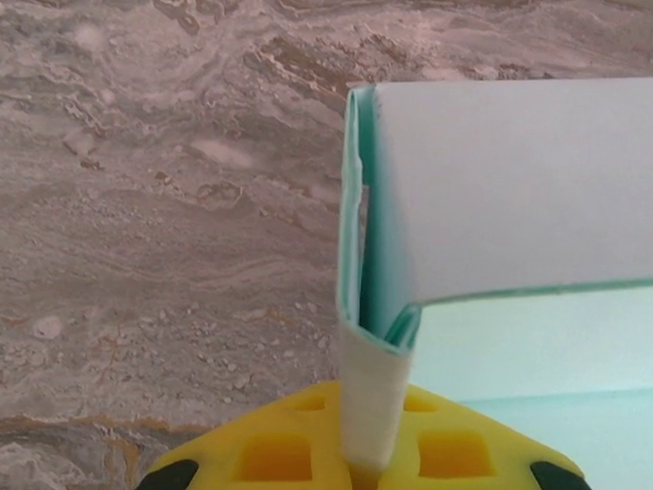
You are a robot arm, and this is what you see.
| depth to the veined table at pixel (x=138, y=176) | 24.9 centimetres. |
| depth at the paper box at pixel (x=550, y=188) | 5.6 centimetres. |
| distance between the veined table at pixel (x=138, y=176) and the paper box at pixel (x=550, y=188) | 22.9 centimetres. |
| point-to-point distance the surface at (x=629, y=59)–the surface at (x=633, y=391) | 31.9 centimetres. |
